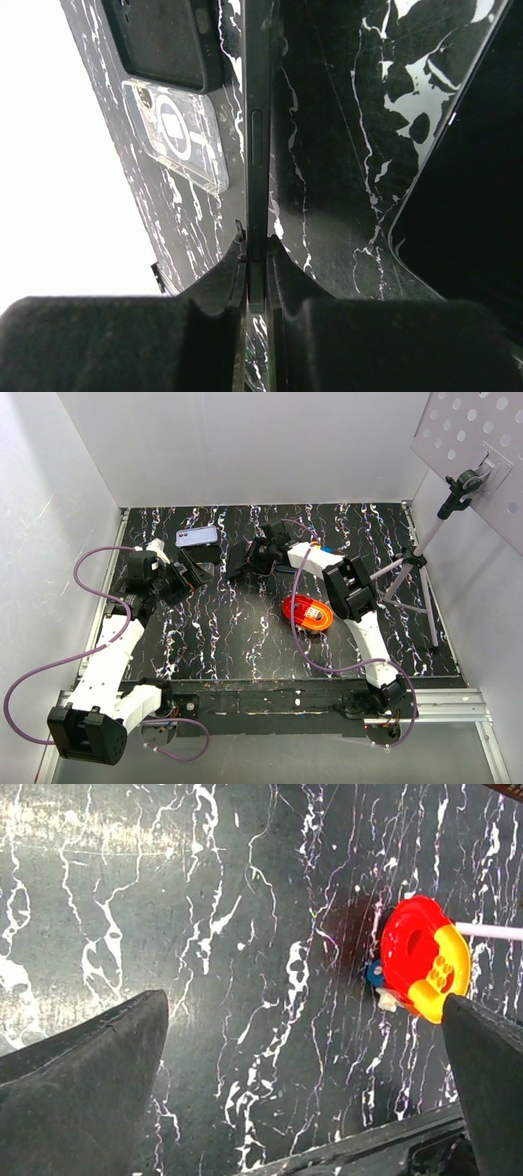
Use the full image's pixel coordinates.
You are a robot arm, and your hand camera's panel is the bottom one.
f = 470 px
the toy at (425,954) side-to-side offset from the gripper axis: Right 11.1 centimetres
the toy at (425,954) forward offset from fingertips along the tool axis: 20.0 centimetres
